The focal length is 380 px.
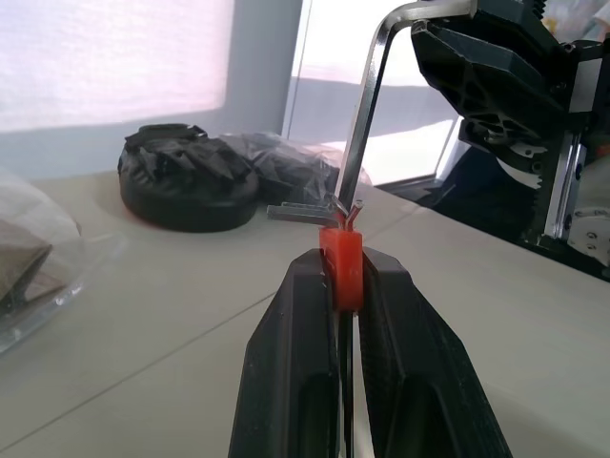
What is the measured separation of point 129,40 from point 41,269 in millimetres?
567

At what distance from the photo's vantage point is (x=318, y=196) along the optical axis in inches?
22.23

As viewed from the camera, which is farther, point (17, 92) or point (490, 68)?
point (17, 92)

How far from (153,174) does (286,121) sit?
735 millimetres

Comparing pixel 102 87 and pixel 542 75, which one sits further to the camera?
pixel 102 87

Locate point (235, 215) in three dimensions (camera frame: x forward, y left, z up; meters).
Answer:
(0.498, 0.088, 0.022)

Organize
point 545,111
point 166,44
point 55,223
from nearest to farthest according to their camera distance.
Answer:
1. point 545,111
2. point 55,223
3. point 166,44

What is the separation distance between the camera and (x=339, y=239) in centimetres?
8.6

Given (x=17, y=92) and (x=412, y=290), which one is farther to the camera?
(x=17, y=92)

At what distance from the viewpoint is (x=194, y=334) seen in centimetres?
32.1

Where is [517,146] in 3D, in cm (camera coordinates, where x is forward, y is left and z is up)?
(16.1, -9.3, 3.7)

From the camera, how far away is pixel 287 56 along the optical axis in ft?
3.439

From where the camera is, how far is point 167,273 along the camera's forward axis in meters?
0.389

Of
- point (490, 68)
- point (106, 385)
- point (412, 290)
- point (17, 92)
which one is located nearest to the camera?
point (412, 290)

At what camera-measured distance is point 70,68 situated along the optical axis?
0.639 meters

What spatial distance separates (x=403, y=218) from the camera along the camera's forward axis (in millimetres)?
669

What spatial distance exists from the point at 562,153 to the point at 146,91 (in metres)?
0.792

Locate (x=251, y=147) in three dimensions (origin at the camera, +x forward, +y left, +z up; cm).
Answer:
(61.5, 8.4, 13.8)

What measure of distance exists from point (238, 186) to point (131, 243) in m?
0.157

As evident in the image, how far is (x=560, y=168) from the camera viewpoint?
136 millimetres

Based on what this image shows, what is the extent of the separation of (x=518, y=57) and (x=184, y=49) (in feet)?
2.685

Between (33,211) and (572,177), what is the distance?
1.252 feet

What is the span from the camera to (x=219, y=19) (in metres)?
0.829
